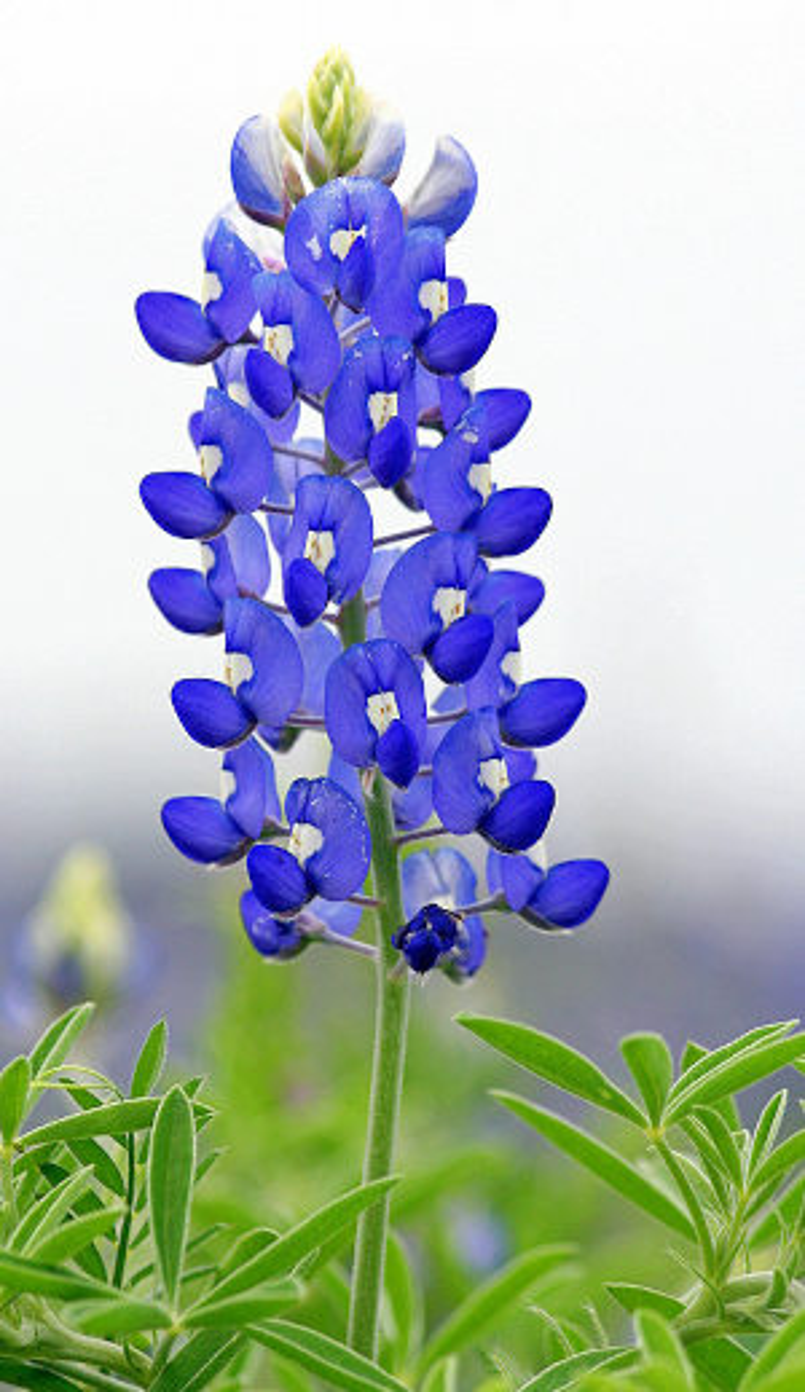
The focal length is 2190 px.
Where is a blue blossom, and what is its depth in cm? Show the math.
Position in the image: (326, 545)
Edge pixels: (309, 623), (339, 478)
Size in the image = √((339 − 309)² + (623 − 478)²) = 148 px
Real size ≈ 1.6 cm
Distance from the camera = focal length × real size ÷ size in the image = 2190 × 1.6 ÷ 148 = 23.7 cm
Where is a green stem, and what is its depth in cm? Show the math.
Position in the image: (385, 1041)
Edge pixels: (358, 596), (374, 1353)
Size in the image = √((374 − 358)² + (1353 − 596)²) = 757 px
Real size ≈ 7.7 cm
Distance from the camera = focal length × real size ÷ size in the image = 2190 × 7.7 ÷ 757 = 22.3 cm
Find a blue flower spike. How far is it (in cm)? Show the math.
Position in the image: (355, 588)
Edge pixels: (315, 73), (395, 974)
Size in the image = √((395 − 315)² + (974 − 73)²) = 905 px
Real size ≈ 9.9 cm
Distance from the camera = focal length × real size ÷ size in the image = 2190 × 9.9 ÷ 905 = 24.0 cm
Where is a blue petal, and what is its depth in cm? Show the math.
Position in the image: (264, 661)
Edge pixels: (242, 599), (283, 722)
Size in the image = √((283 − 242)² + (722 − 599)²) = 130 px
Real size ≈ 1.4 cm
Distance from the camera = focal length × real size ÷ size in the image = 2190 × 1.4 ÷ 130 = 23.6 cm
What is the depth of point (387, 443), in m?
0.233
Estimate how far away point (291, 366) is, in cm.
23.8
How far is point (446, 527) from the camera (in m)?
0.241
